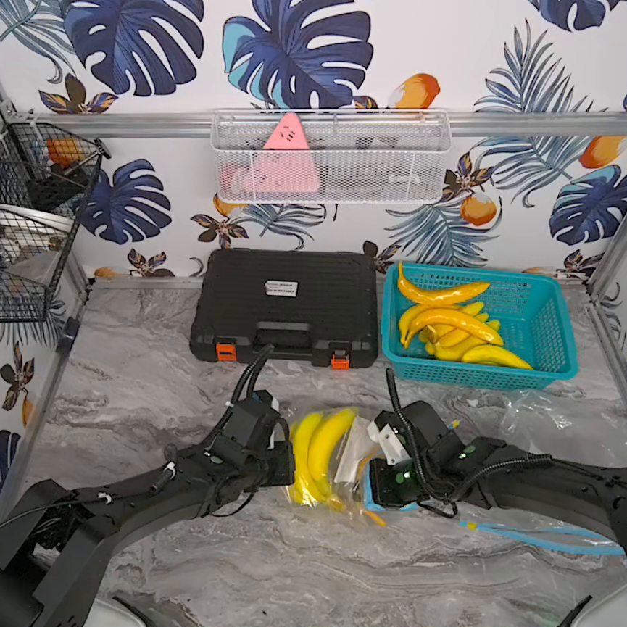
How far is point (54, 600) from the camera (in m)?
0.43
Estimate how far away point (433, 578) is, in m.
0.84
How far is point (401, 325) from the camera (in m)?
1.13
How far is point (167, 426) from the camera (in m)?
1.00
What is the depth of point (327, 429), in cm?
91.6
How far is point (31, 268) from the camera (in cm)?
82.3
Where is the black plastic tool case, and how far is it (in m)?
(280, 307), 1.103 m
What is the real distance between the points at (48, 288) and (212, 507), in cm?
38.0
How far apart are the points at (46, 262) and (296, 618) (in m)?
0.66
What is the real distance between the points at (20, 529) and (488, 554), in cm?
69.3
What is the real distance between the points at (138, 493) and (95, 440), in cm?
50.2
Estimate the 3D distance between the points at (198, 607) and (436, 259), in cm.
85.9
